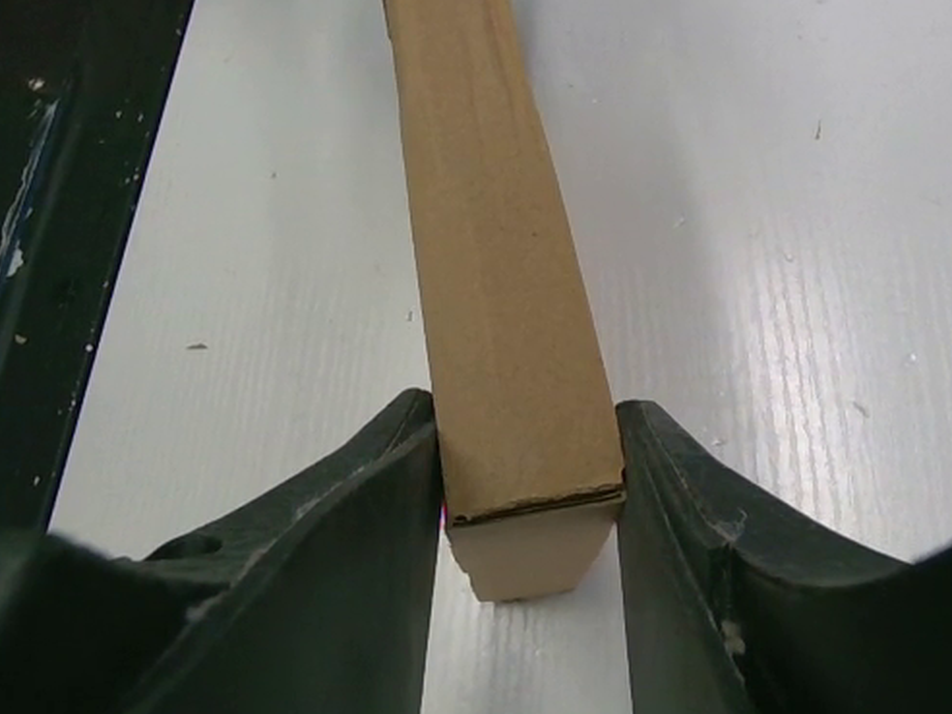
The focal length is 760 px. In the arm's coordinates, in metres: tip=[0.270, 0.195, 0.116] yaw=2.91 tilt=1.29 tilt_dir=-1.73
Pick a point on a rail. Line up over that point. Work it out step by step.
Rail: pixel (45, 155)
Going straight down, the gripper lands at: (530, 417)
Offset right in the picture ≈ -0.280 m
Offset up in the picture ≈ 0.184 m
Picture right, in the arm's axes = (cos(yaw), sin(yaw)) = (cos(2.91), sin(2.91)) = (-0.973, 0.230)
Picture up, in the arm's axes = (-sin(yaw), cos(yaw)) = (-0.230, -0.973)
Move = offset right × picture right + offset up × picture up = -0.280 × (-0.973, 0.230) + 0.184 × (-0.230, -0.973) = (0.230, -0.243) m
Target = tip + move = (0.270, 0.195) + (0.230, -0.243) = (0.500, -0.048) m
Distance to move = √(0.230² + (-0.243)²) = 0.335 m
Lined up before the move (within 0.02 m)? 0.335 ≥ 0.02, so no
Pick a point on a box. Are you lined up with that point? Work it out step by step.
Box: pixel (492, 252)
Going straight down, the gripper lands at: (530, 417)
Offset right in the picture ≈ -0.003 m
Offset up in the picture ≈ 0.026 m
Picture right, in the arm's axes = (cos(yaw), sin(yaw)) = (cos(2.91), sin(2.91)) = (-0.973, 0.230)
Picture up, in the arm's axes = (-sin(yaw), cos(yaw)) = (-0.230, -0.973)
Move = offset right × picture right + offset up × picture up = -0.003 × (-0.973, 0.230) + 0.026 × (-0.230, -0.973) = (-0.003, -0.026) m
Target = tip + move = (0.270, 0.195) + (-0.003, -0.026) = (0.267, 0.169) m
Distance to move = √((-0.003)² + (-0.026)²) = 0.026 m
Lined up (within 0.02 m)? 0.026 ≥ 0.02, so no
